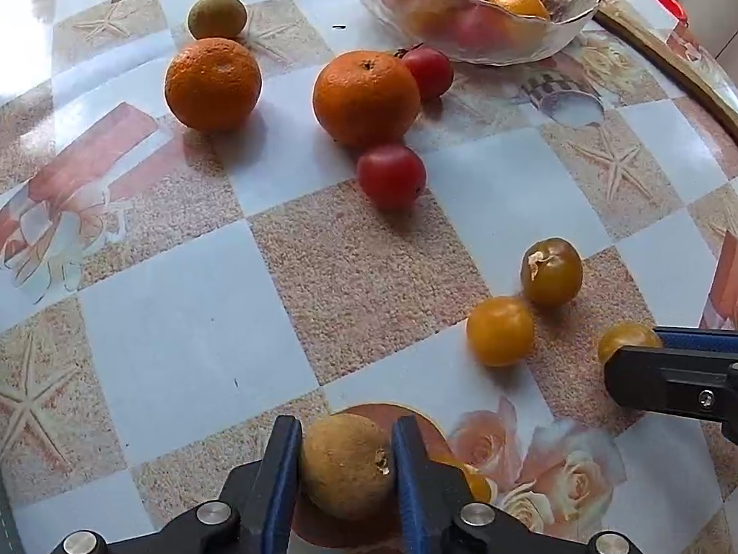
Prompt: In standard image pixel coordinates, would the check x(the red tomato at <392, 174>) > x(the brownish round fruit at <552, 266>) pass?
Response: no

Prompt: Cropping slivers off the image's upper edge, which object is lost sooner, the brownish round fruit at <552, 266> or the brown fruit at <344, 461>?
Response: the brownish round fruit

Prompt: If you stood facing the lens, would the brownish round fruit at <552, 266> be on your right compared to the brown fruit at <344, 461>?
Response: no

